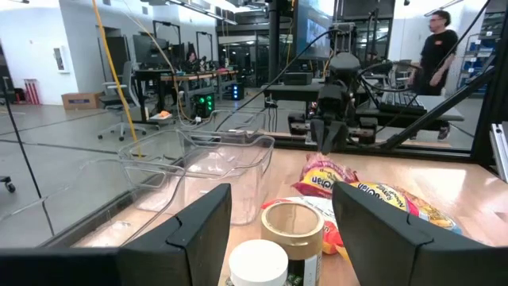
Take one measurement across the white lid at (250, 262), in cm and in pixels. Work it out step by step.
Physical size ≈ 4.3 cm
Edge pixels: (228, 262), (287, 262)
Apparent size = 287 - 228 = 59 px
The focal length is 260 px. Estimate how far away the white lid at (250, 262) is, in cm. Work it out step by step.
Depth = focal length × physical size / apparent size = 260 × 4.3 / 59 = 18.9 cm
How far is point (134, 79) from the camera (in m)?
3.665
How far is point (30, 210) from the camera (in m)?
2.032
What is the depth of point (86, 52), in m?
5.490
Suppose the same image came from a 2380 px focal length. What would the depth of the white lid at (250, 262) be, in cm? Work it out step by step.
Depth = focal length × physical size / apparent size = 2380 × 4.3 / 59 = 173.5 cm
